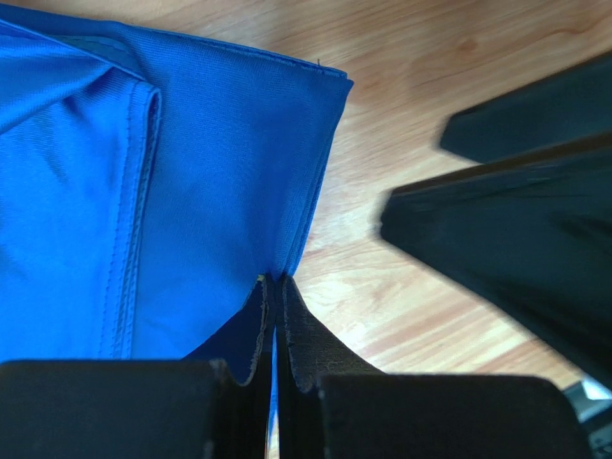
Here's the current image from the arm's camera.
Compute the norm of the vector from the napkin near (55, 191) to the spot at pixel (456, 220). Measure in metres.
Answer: Approximately 0.132 m.
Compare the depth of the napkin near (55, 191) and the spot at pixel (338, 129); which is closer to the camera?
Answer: The napkin near (55, 191).
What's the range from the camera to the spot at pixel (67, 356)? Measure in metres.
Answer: Approximately 0.165 m.
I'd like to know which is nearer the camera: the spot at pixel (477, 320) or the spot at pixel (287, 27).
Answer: The spot at pixel (287, 27).
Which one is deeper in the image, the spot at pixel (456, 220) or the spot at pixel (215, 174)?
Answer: The spot at pixel (215, 174).
